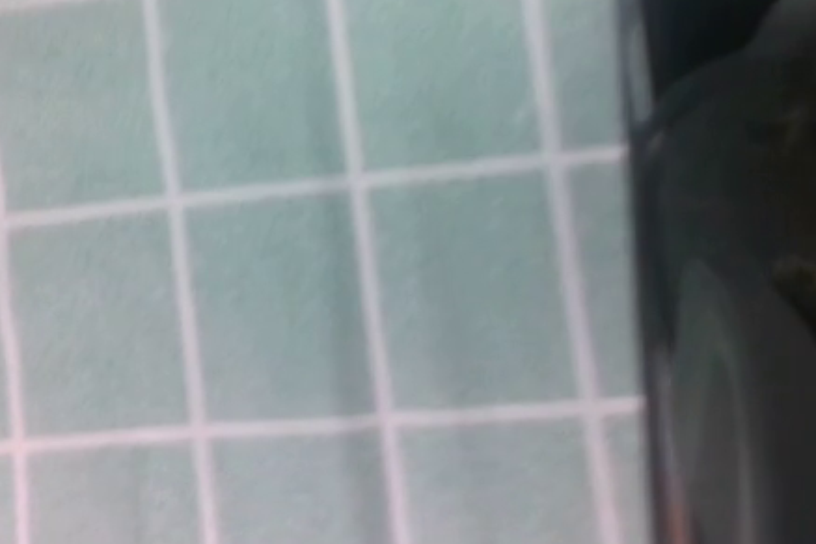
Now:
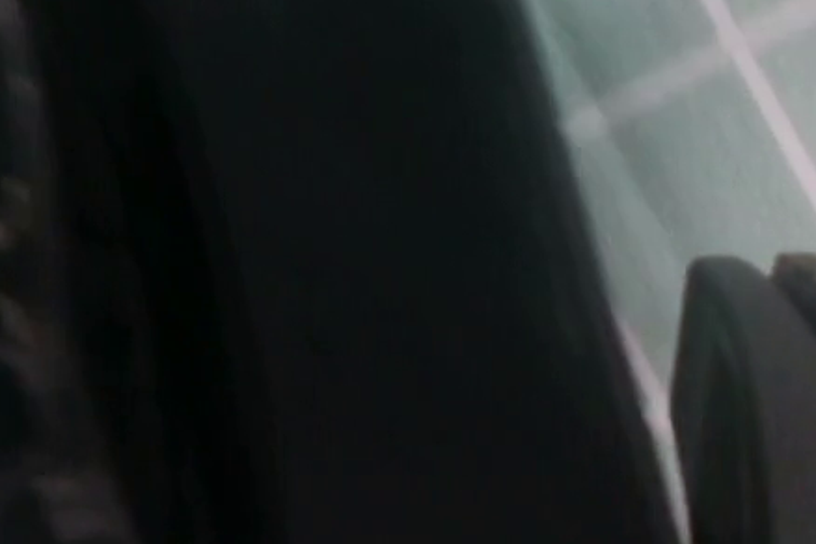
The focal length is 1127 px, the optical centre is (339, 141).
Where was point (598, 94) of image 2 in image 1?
out of view
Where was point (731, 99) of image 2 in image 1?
out of view
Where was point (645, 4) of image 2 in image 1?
out of view
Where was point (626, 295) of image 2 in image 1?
out of view
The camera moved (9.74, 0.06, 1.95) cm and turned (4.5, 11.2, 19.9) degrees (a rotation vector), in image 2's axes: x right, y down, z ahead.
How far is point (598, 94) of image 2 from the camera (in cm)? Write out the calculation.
Same point in image 1: out of view, so can't triangulate
Depth ≈ 19.8 cm
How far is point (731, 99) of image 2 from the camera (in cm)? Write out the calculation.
Same point in image 1: out of view, so can't triangulate
Depth ≈ 19.7 cm
